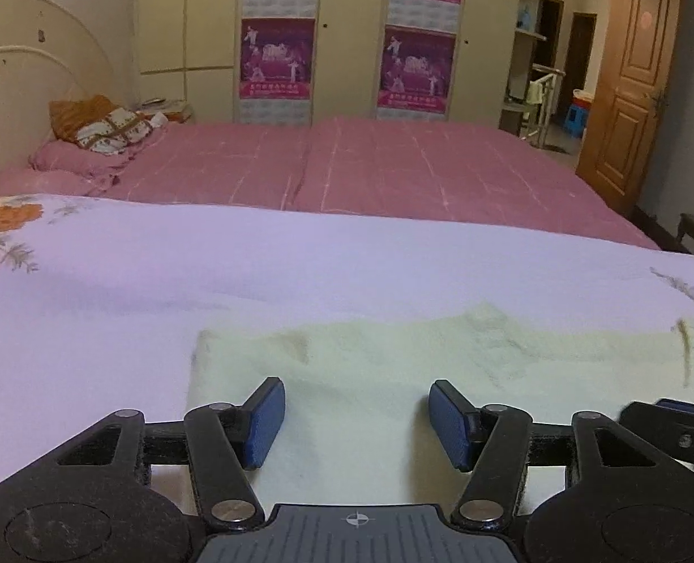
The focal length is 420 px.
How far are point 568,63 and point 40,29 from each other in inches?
211.36

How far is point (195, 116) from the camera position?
2160 millimetres

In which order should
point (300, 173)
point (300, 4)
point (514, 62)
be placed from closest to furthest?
point (300, 173) → point (300, 4) → point (514, 62)

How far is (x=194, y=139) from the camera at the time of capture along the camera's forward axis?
1552mm

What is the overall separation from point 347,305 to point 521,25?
293.5 cm

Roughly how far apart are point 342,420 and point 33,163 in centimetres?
148.0

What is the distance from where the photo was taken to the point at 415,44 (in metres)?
2.071

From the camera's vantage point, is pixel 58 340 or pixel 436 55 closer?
pixel 58 340

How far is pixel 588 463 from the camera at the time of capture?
0.069 metres

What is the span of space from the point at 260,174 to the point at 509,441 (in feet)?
3.930

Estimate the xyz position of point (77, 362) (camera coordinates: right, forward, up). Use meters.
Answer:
(-0.106, 0.141, -0.031)

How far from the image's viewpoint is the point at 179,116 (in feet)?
6.577

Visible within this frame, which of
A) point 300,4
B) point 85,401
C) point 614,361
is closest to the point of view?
point 85,401

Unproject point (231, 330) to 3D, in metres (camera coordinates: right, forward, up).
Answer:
(-0.046, 0.163, -0.019)

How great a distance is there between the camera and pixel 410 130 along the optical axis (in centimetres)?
166.2

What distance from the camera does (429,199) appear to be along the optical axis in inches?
39.93

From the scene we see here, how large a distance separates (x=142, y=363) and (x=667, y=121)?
3430 millimetres

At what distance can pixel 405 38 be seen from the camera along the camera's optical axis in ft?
6.713

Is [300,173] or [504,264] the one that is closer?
[504,264]

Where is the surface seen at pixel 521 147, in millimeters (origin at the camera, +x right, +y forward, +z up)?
(738, 1635, 573)

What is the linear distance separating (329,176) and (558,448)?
1.057 meters

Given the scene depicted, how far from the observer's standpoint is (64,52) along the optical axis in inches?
46.82

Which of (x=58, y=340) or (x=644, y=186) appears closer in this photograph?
(x=58, y=340)
